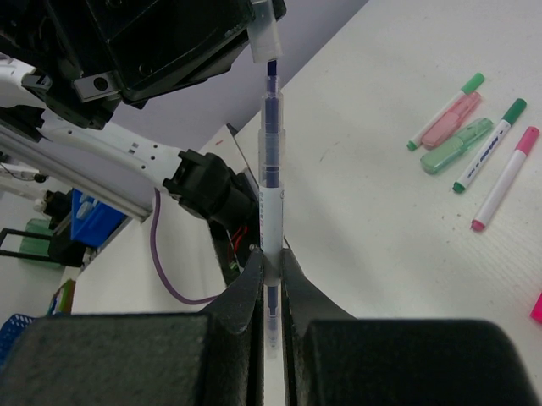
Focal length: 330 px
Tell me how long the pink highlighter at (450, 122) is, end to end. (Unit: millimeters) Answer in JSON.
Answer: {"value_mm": 88}
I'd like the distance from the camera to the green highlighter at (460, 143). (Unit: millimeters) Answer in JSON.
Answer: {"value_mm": 378}
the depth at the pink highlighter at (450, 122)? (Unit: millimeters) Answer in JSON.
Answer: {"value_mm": 398}
